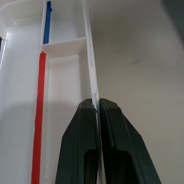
Q1. The spot at pixel <88, 43> or the spot at pixel <114, 115>, which one's closer?
A1. The spot at pixel <114, 115>

Q2. How far is it from the small white divider located at <64, 46> over to the spot at pixel <53, 79> (m)?
A2. 0.029 meters

Q3. Please report the distance between the lens and the small white divider located at <64, 46>. Use m.
A3. 0.124 meters

Q4. For this image, determine the depth of the spot at pixel <20, 107>. Use m.
A4. 0.115 meters

Q5. Need depth of the spot at pixel <26, 91> from the camera. Use m.
A5. 0.121 meters

